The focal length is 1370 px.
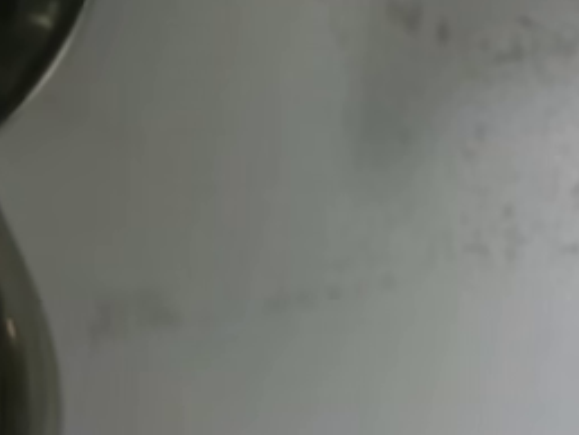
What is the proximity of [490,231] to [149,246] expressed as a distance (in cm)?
3.7

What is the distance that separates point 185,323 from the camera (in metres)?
0.157

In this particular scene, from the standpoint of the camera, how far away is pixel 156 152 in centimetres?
14.8

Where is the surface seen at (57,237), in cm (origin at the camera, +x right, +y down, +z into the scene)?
(-2.6, 0.2, 15.4)

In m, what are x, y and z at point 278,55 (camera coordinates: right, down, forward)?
(-0.001, -0.017, 0.141)

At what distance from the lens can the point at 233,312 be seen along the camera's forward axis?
15.5 centimetres

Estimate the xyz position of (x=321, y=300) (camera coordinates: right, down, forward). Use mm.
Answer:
(3, 9, 153)

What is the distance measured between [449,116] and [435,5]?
0.012 metres

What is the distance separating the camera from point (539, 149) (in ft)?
0.462

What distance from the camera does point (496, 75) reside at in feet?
0.453

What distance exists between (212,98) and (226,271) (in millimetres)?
21

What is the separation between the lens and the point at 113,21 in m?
0.142

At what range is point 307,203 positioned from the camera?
0.484ft

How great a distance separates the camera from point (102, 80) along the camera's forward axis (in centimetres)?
14.5

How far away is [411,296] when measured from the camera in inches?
5.93
